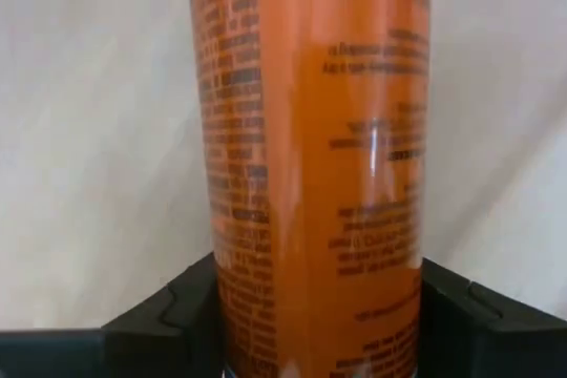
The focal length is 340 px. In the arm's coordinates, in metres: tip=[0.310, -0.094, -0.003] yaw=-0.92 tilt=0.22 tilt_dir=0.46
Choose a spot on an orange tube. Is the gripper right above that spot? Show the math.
Orange tube: pixel (316, 189)
Going straight down, the gripper lands at: (303, 251)
Offset right in the picture ≈ -0.004 m
Offset up in the picture ≈ 0.026 m
Picture right, in the arm's axes = (cos(yaw), sin(yaw)) = (cos(-0.92), sin(-0.92)) = (0.606, -0.796)
Picture up, in the arm's axes = (-sin(yaw), cos(yaw)) = (0.796, 0.606)
Move = offset right × picture right + offset up × picture up = -0.004 × (0.606, -0.796) + 0.026 × (0.796, 0.606) = (0.018, 0.019) m
New position = tip + move = (0.310, -0.094) + (0.018, 0.019) = (0.328, -0.075) m
Length of the move = √(0.018² + 0.019²) = 0.026 m
Lined up (within 0.02 m)? 0.026 ≥ 0.02, so no
